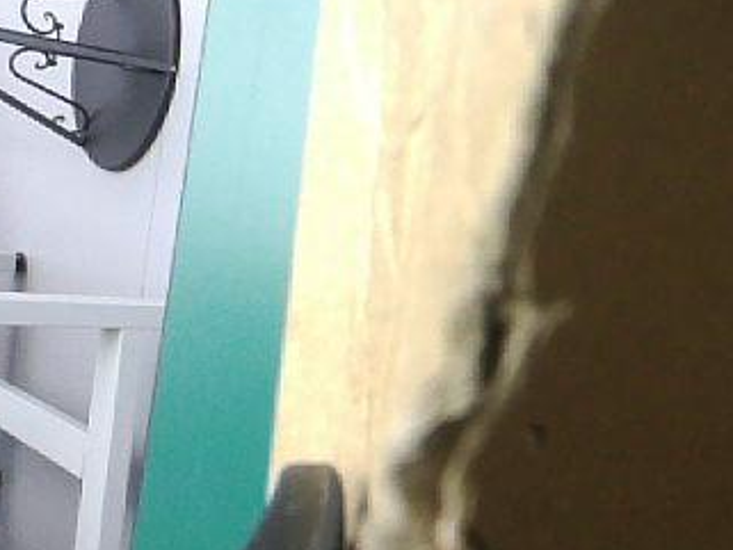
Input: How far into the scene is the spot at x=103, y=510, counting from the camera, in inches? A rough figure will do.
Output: about 73 inches
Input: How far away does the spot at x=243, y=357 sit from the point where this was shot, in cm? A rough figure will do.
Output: about 43 centimeters
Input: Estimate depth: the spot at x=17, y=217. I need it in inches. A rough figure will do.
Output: about 98 inches
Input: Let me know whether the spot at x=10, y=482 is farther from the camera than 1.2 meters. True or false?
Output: true
